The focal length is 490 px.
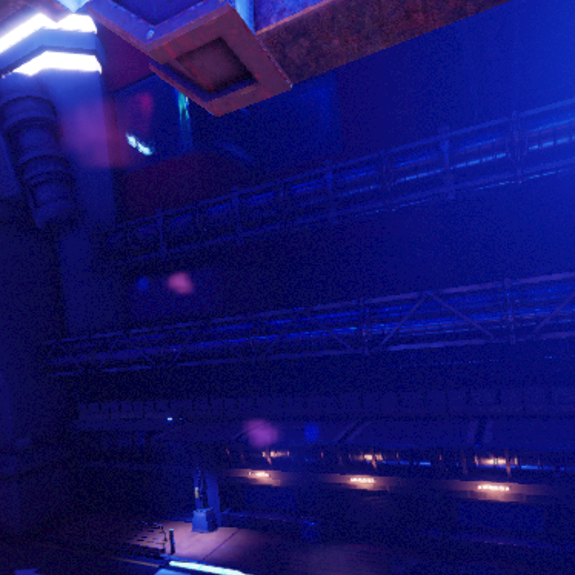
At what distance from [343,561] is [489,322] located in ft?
36.3

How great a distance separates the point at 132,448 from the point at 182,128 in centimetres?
1937

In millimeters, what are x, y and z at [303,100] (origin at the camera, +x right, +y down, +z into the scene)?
(769, -12549, 36228)

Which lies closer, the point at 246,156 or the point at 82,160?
the point at 82,160

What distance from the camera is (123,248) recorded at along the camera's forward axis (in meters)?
29.8

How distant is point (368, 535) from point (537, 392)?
9.37m

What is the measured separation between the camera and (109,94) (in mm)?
32634

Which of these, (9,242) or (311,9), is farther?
(9,242)

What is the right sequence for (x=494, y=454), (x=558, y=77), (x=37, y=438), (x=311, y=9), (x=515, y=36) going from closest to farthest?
(x=311, y=9)
(x=494, y=454)
(x=37, y=438)
(x=515, y=36)
(x=558, y=77)

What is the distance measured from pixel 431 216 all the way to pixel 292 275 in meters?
9.73

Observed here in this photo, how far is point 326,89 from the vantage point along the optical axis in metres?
35.6

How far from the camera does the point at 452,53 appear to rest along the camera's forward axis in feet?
168

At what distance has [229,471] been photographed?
23.6 meters

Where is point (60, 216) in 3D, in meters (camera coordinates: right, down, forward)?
(-12.33, -3.80, 25.73)

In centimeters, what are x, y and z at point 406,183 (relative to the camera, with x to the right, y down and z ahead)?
(513, -447, 2398)

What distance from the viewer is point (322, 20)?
1415 mm

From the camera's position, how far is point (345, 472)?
2176cm

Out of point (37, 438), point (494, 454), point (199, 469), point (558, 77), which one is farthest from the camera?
point (558, 77)

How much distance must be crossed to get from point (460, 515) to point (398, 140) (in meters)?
22.5

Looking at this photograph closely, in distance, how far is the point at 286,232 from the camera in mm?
26581

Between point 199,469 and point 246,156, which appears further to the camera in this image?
point 246,156

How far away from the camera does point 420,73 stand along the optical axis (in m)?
37.7

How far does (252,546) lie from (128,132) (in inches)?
1023
